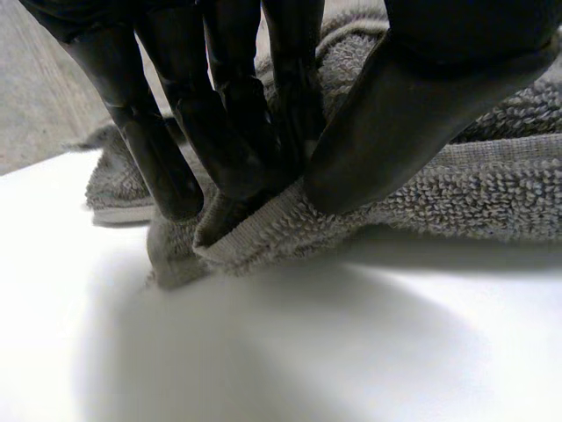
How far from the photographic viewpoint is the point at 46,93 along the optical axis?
0.499 meters

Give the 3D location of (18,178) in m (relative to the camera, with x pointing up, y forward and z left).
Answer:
(0.047, 0.450, 0.346)

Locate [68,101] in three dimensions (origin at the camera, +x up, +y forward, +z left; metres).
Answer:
(0.171, 0.519, 0.325)

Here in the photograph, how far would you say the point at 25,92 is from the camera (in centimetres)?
48.4

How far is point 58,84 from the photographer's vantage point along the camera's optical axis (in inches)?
19.95

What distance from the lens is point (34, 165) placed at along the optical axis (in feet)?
1.592

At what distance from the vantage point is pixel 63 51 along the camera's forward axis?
503 millimetres

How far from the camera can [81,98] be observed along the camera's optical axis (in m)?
0.530

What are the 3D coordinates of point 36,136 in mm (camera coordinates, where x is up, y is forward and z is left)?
(113, 502, 361)

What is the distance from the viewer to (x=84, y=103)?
0.535 m

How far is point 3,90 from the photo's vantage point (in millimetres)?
467

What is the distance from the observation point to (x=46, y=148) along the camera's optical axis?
1.684 ft
